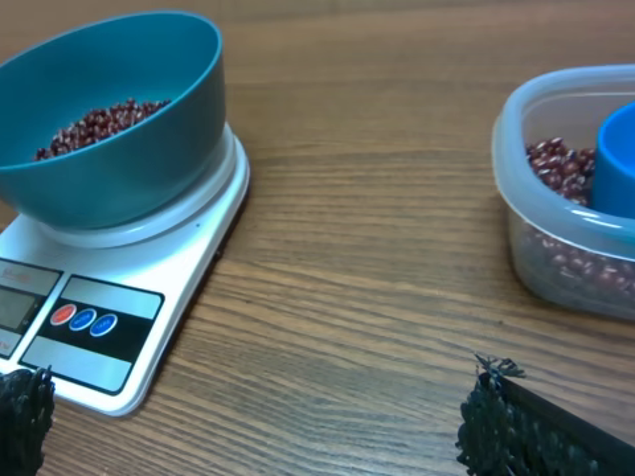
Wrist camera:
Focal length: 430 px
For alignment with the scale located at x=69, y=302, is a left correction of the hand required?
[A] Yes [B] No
A
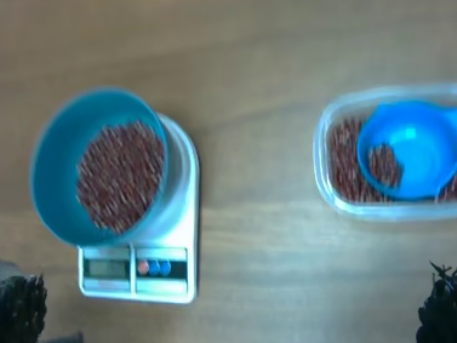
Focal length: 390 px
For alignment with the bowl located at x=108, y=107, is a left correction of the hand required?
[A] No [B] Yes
B
